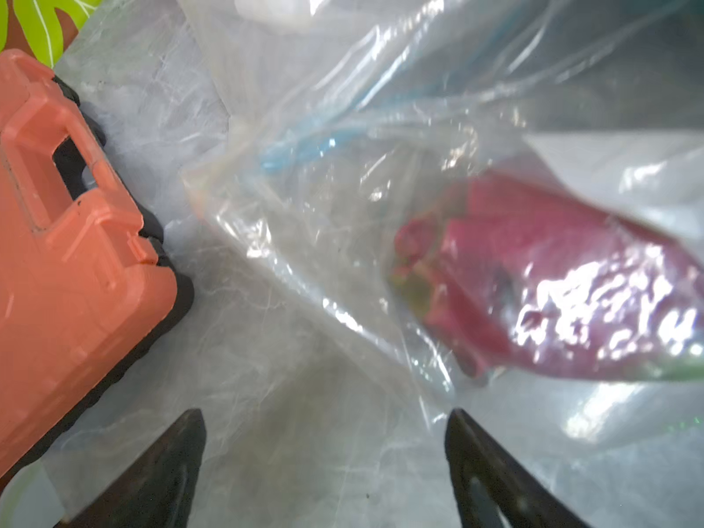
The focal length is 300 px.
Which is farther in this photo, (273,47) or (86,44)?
(86,44)

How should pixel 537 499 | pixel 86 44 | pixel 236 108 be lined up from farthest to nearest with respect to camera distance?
pixel 86 44 → pixel 236 108 → pixel 537 499

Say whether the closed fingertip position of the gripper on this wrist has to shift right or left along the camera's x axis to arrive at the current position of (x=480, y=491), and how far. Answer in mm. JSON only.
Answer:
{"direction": "right", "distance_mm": 43}

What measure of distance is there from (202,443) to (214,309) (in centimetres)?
12.9

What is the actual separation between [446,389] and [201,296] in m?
0.175

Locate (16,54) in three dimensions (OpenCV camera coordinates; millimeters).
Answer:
(-281, -165, 217)

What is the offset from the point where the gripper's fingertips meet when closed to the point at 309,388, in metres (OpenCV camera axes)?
(-0.018, 0.024, 0.092)

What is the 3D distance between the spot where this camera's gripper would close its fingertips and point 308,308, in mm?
105

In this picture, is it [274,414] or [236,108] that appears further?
[236,108]

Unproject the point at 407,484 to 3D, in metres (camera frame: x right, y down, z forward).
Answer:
(0.030, 0.115, 0.170)

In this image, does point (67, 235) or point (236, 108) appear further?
point (236, 108)

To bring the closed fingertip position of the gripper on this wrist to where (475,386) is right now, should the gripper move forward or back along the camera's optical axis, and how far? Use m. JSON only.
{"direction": "forward", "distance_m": 0.077}

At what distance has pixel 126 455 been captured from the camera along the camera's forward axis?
19.8 cm

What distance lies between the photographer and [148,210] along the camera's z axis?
21.5 centimetres

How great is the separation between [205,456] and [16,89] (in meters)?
0.298

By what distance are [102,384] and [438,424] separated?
0.728 feet

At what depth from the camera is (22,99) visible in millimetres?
200

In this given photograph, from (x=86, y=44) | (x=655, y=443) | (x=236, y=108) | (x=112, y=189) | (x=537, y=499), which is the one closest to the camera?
(x=537, y=499)

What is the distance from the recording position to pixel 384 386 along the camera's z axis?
0.592 ft

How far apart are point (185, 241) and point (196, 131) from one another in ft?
0.299

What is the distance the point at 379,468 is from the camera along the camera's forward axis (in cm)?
17.3

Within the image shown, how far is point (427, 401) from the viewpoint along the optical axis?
0.176 meters

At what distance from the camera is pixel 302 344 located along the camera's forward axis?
19.3 centimetres

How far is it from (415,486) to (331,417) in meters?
0.056

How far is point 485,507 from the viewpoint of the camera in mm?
84

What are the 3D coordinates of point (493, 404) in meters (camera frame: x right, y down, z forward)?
(0.076, 0.072, 0.171)

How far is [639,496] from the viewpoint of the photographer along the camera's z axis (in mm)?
155
